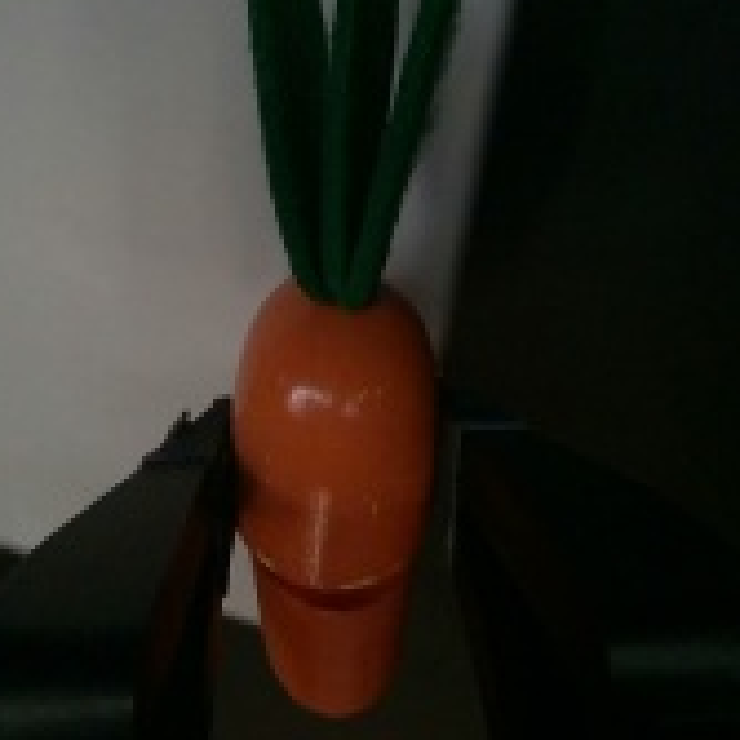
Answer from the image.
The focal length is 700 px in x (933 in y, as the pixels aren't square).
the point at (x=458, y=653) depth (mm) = 199
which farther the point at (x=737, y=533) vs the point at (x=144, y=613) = point at (x=737, y=533)
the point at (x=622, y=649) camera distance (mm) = 75
